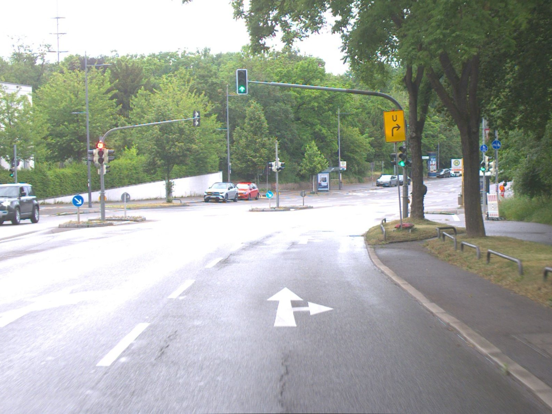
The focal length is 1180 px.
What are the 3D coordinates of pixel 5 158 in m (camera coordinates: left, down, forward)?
(17.99, -3.18, 78.91)

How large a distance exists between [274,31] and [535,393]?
23.2 metres

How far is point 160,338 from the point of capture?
12.2 metres

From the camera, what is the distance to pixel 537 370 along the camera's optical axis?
31.7 ft

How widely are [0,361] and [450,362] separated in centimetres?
407

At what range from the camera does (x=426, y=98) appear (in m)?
39.7

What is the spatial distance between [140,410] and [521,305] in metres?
8.12

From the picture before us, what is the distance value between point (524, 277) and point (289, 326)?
221 inches

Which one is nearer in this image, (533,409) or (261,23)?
(533,409)

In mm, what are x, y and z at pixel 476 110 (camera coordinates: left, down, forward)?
(-4794, -2284, 28173)

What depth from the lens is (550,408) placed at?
26.6 feet

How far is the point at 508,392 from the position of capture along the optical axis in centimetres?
875

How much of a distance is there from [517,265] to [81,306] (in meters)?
7.53

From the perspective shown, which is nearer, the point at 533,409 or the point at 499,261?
the point at 533,409

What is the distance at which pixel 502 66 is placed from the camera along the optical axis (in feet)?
115

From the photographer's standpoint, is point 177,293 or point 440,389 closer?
point 440,389

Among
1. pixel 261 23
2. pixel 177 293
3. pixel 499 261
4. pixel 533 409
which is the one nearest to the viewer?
pixel 533 409

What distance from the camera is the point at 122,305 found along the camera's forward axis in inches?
612

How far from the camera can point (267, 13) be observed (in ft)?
102

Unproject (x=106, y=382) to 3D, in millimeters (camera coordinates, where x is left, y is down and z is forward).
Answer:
(1342, 1378, 9398)

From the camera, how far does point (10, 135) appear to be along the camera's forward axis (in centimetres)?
7684

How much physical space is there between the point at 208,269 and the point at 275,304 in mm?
6699

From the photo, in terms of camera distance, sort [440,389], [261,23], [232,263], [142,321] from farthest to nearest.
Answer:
[261,23], [232,263], [142,321], [440,389]
